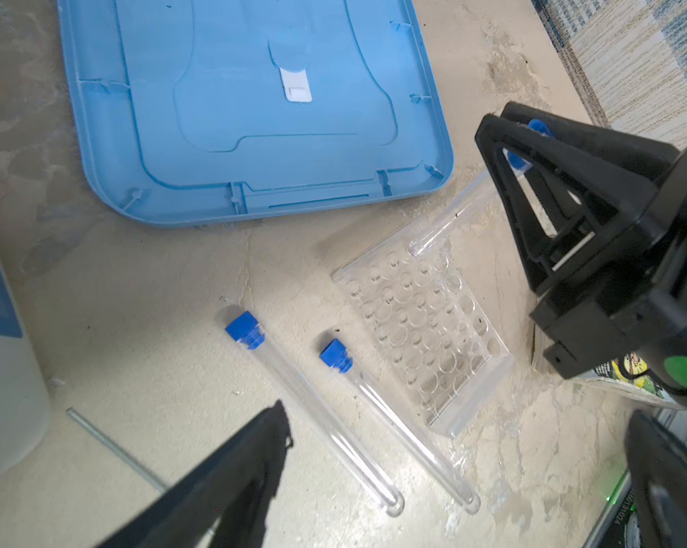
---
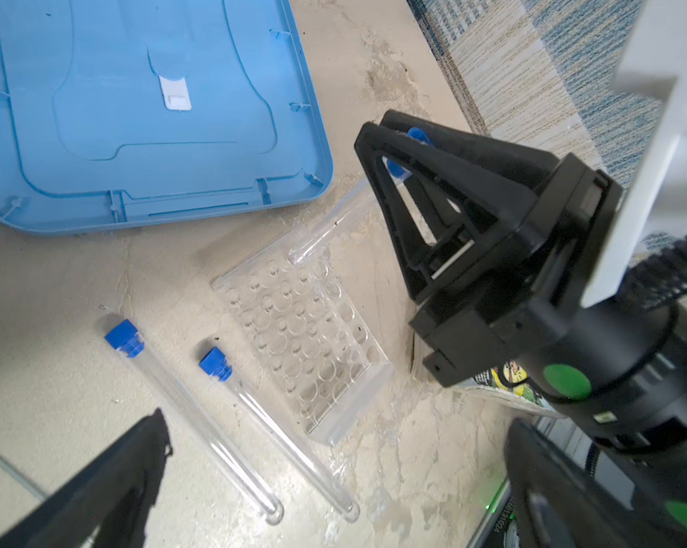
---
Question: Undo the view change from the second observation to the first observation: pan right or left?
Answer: Right.

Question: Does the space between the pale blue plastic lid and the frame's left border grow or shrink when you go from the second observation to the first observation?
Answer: Grow.

